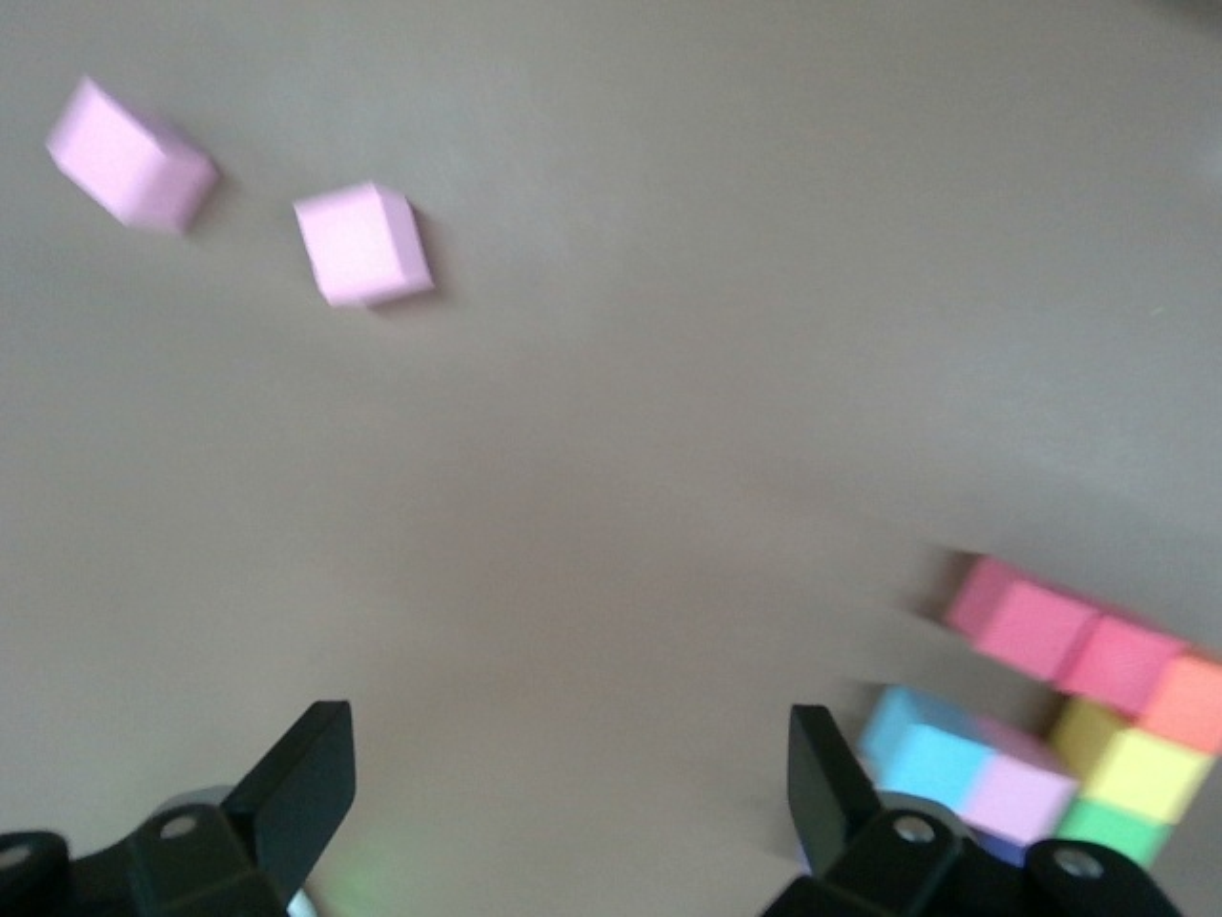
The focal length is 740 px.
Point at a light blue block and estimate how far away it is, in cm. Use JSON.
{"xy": [927, 749], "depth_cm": 54.0}
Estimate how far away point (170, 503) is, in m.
0.628
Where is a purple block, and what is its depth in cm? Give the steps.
Position in the image: (1024, 791)
Opposite edges: (991, 833), (1034, 739)
Size in pixels = √((1034 − 991)² + (833 − 739)²) = 103 px
Actual size ≈ 8.1 cm
Distance from the camera = focal length × actual size / size in pixels = 740 × 8.1 / 103 = 58.2 cm
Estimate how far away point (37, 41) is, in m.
0.563
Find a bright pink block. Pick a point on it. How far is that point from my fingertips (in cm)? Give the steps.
Where the fingertips would meet: pixel (570, 746), depth ≈ 16.4 cm
Bright pink block: pixel (1016, 619), depth ≈ 51.6 cm
Ahead = object depth − fingertip depth = 51.6 − 16.4 = 35.2 cm
Right of the fingertips ≈ 29.1 cm
Down from the fingertips ≈ 4.5 cm
Total distance = √(ahead² + right² + down²) = √(35.2² + 29.1² + 4.5²) = 45.9 cm
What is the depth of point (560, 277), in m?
0.560
